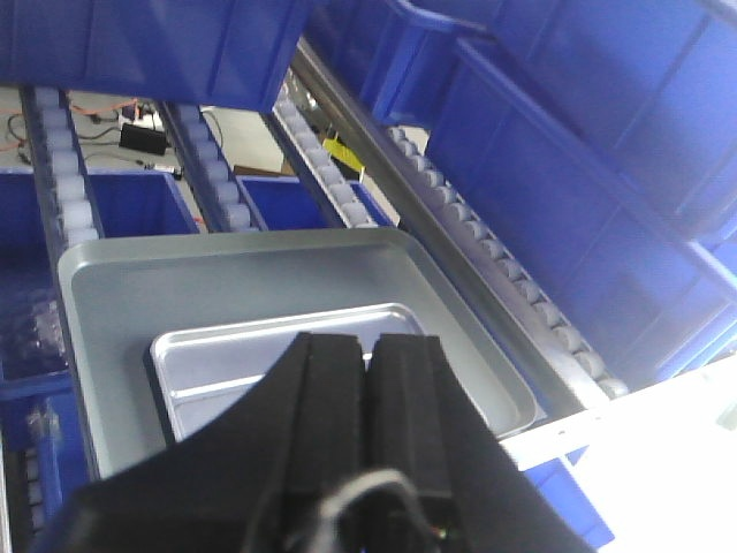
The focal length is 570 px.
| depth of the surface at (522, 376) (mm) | 548 |
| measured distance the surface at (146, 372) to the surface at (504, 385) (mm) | 300 |
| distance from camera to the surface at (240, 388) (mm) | 388 |
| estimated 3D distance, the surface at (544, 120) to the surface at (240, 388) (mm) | 435 |
